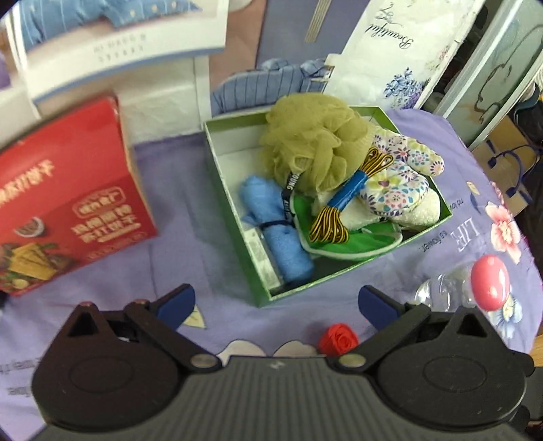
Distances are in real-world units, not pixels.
1. Say how far the point at (444, 296) is from the point at (454, 209).
Approximately 24 cm
2. How far does the camera sit from the point at (455, 98)?
Approximately 51 cm
3. distance from camera to the point at (454, 209)?
Approximately 40 cm
4. Out of the point at (420, 126) and the point at (444, 296), which is closer in?
The point at (444, 296)
5. Determine whether the point at (366, 193) is positioned at a distance of less than 19 cm from the camera. (Y/N)
N
